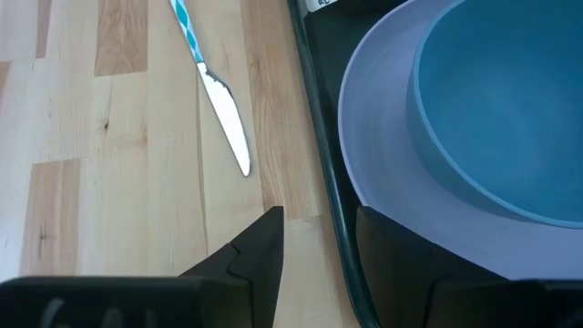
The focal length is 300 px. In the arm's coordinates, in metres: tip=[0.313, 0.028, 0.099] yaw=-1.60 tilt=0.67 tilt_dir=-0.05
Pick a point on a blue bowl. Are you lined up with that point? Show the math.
Blue bowl: at (501, 101)
Spot straight below the gripper: (303, 239)
Offset right in the image ≈ 0.160 m
Offset up in the image ≈ 0.107 m
Image right, in the arm's axes = (cos(yaw), sin(yaw)) = (cos(-1.60), sin(-1.60)) = (-0.029, -1.000)
Image up, in the arm's axes = (-sin(yaw), cos(yaw)) = (1.000, -0.029)
Move = offset right × image right + offset up × image up = 0.160 × (-0.029, -1.000) + 0.107 × (1.000, -0.029) = (0.102, -0.163) m
Goal = tip + move = (0.313, 0.028) + (0.102, -0.163) = (0.415, -0.135) m
Length of the move = √(0.102² + (-0.163)²) = 0.192 m
Lined up (within 0.02 m)? 0.192 ≥ 0.02, so no
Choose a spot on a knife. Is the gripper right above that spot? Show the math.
Knife: at (214, 91)
Spot straight below the gripper: (303, 239)
Offset right in the image ≈ -0.076 m
Offset up in the image ≈ 0.124 m
Image right, in the arm's axes = (cos(yaw), sin(yaw)) = (cos(-1.60), sin(-1.60)) = (-0.029, -1.000)
Image up, in the arm's axes = (-sin(yaw), cos(yaw)) = (1.000, -0.029)
Move = offset right × image right + offset up × image up = -0.076 × (-0.029, -1.000) + 0.124 × (1.000, -0.029) = (0.126, 0.072) m
Goal = tip + move = (0.313, 0.028) + (0.126, 0.072) = (0.439, 0.100) m
Length of the move = √(0.126² + 0.072²) = 0.145 m
Lined up (within 0.02 m)? 0.145 ≥ 0.02, so no
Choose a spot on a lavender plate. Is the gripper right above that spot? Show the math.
Lavender plate: at (383, 137)
Spot straight below the gripper: (303, 239)
Offset right in the image ≈ 0.064 m
Offset up in the image ≈ 0.078 m
Image right, in the arm's axes = (cos(yaw), sin(yaw)) = (cos(-1.60), sin(-1.60)) = (-0.029, -1.000)
Image up, in the arm's axes = (-sin(yaw), cos(yaw)) = (1.000, -0.029)
Move = offset right × image right + offset up × image up = 0.064 × (-0.029, -1.000) + 0.078 × (1.000, -0.029) = (0.076, -0.066) m
Goal = tip + move = (0.313, 0.028) + (0.076, -0.066) = (0.389, -0.038) m
Length of the move = √(0.076² + (-0.066)²) = 0.101 m
Lined up (within 0.02 m)? 0.101 ≥ 0.02, so no
